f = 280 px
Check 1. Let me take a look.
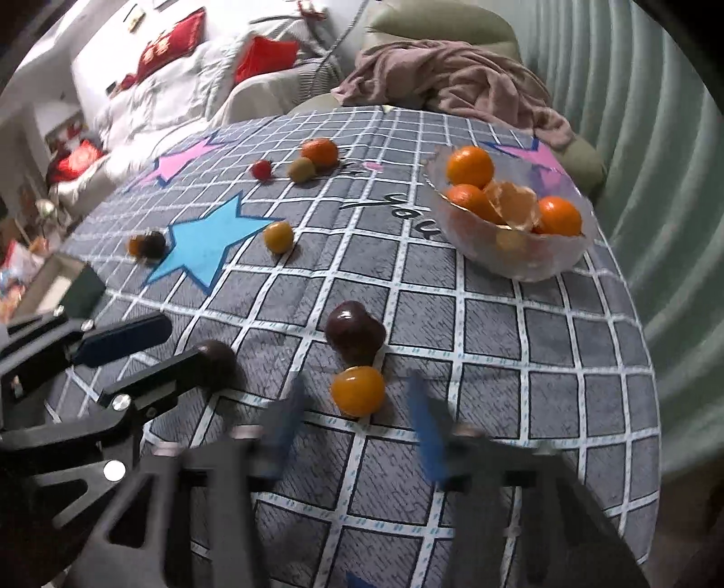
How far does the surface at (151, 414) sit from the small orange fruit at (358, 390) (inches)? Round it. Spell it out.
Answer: Three inches.
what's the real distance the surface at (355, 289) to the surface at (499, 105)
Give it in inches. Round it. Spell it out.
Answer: Thirty inches.
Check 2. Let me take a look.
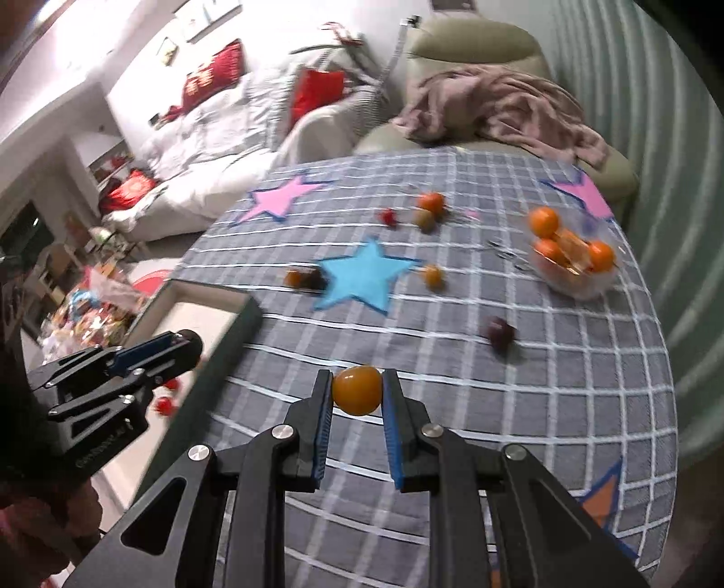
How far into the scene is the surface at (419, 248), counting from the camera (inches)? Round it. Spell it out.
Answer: Thirteen inches.
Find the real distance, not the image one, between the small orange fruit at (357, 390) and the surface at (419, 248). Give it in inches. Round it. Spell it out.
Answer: Ten inches.
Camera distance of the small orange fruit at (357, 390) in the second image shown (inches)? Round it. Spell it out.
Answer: Four inches.
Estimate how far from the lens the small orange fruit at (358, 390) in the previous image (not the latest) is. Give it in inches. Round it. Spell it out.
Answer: Four inches.
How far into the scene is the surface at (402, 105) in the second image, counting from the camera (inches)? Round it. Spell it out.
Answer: Forty-seven inches.
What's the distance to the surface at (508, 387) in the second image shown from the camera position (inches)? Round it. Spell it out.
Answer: Eight inches.
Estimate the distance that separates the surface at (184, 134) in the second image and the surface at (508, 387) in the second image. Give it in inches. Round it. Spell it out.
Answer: One hundred four inches.
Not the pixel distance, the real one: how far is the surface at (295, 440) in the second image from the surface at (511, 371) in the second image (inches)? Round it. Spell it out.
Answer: Eight inches.
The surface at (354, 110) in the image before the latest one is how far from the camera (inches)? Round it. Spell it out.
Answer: Sixteen inches.
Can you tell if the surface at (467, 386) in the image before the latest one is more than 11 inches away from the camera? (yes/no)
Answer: No.
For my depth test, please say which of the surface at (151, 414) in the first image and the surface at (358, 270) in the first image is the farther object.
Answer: The surface at (358, 270) in the first image.
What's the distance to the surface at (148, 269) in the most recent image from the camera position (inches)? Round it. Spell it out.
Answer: Seventy-five inches.
